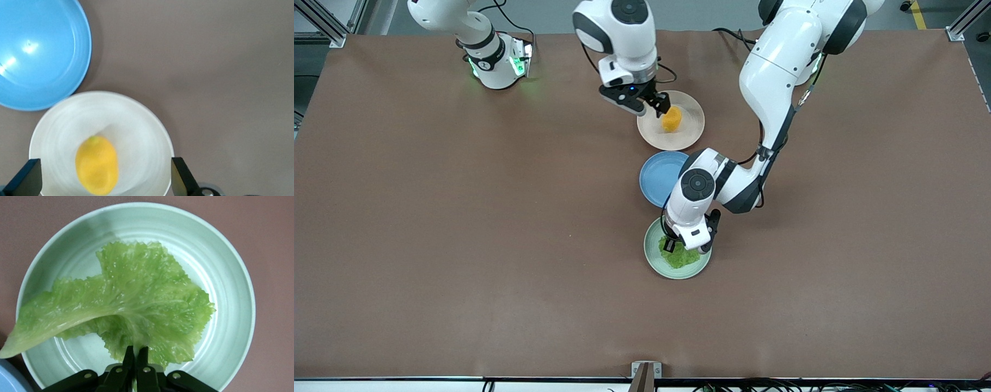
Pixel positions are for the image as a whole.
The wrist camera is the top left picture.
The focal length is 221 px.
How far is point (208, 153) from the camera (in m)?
0.360
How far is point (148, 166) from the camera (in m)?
0.341
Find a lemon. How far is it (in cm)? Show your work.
Position in the image: (97, 165)
Edges: (94, 136), (99, 195)
Size in the image = √((99 − 94)² + (195 − 136)²) = 59 px
Actual size ≈ 8.1 cm
Depth = focal length × actual size ÷ size in the image = 221 × 8.1 ÷ 59 = 30.3 cm
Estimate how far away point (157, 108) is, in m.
0.348
